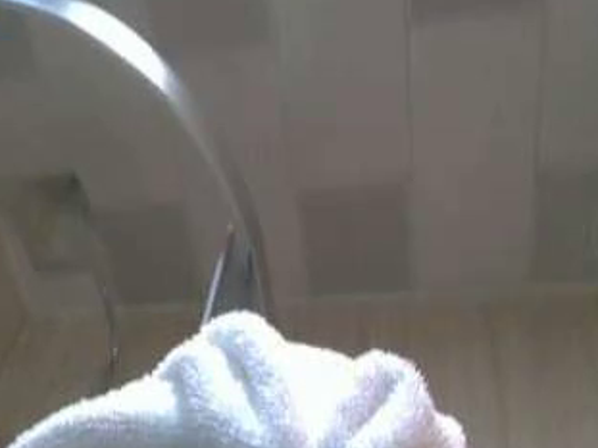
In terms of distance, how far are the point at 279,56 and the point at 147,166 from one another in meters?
0.439

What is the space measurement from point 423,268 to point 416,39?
1.671 feet

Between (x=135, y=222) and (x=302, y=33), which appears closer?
(x=302, y=33)

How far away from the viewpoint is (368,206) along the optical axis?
1722 mm

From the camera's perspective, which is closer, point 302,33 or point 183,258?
point 302,33

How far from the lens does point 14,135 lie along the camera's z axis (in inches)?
67.49

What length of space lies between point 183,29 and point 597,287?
1.237m

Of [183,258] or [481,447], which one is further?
[183,258]

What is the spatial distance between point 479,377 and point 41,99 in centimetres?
127.9

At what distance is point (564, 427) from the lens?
1.488 meters

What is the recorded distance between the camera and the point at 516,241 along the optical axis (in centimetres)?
172.7

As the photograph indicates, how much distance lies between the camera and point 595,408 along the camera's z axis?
1.516 meters

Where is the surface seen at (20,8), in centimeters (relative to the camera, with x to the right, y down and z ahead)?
(-50.9, -29.4, 113.7)

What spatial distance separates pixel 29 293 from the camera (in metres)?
1.935

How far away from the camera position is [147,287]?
1.890m

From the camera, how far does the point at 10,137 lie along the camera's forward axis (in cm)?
172.0

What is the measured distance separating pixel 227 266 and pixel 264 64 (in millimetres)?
471

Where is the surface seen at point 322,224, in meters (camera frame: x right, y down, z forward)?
(0.062, 0.000, 1.760)

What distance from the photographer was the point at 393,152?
1.649 metres

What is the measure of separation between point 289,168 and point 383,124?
26.6 cm

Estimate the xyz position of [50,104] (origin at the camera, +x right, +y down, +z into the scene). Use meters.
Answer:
(-0.665, -0.239, 1.665)
